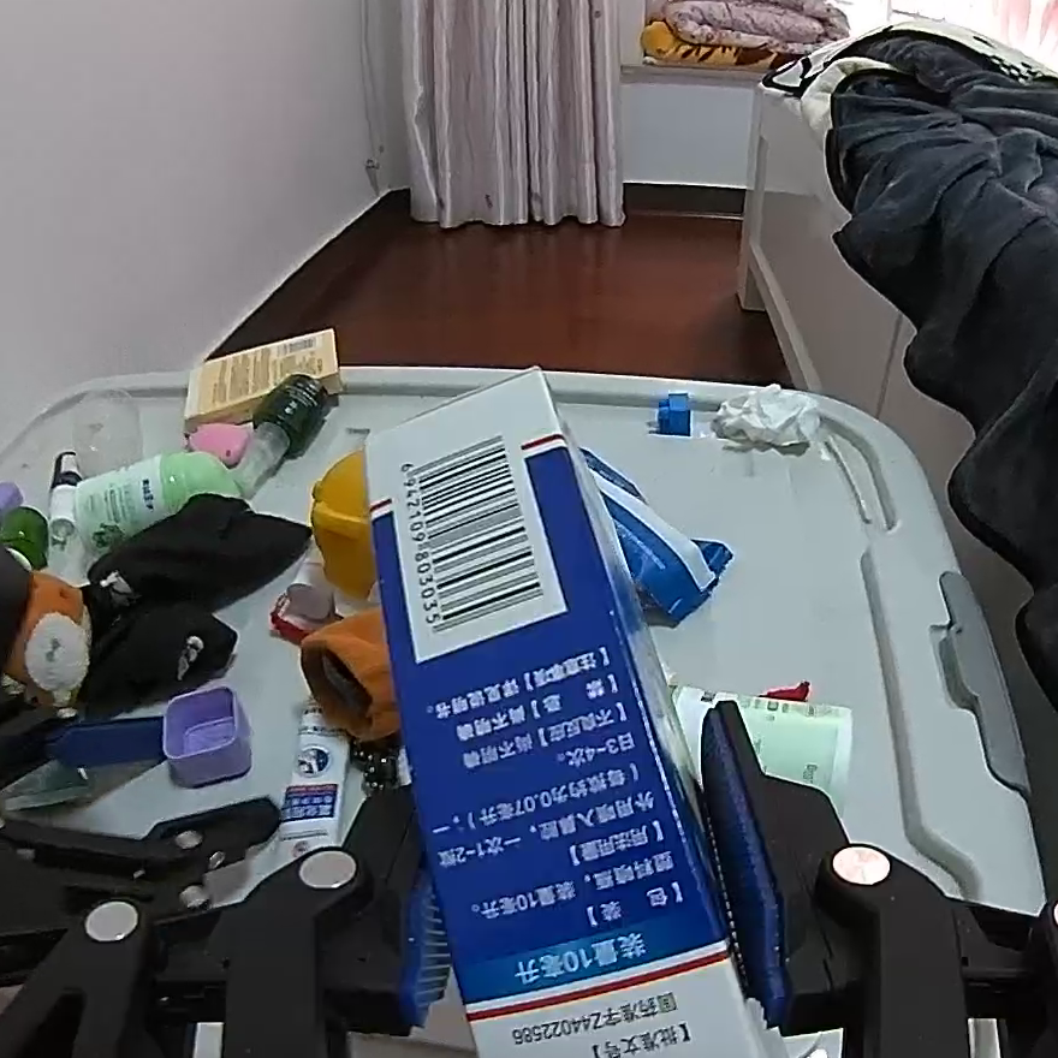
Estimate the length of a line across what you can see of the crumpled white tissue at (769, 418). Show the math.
Actual span ~ 6.1 cm
Edge pixels: (715, 411), (820, 425)
Apparent span = sqrt((820 - 715)**2 + (425 - 411)**2) = 106 px
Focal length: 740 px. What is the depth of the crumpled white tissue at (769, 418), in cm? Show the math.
Depth = focal length * actual span / apparent span = 740 * 6.1 / 106 = 42.6 cm
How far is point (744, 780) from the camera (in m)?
0.094
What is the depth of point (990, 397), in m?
0.368
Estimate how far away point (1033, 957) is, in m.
0.064
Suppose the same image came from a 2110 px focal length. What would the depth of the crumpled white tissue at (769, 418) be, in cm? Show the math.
Depth = focal length * actual span / apparent span = 2110 * 6.1 / 106 = 121.4 cm
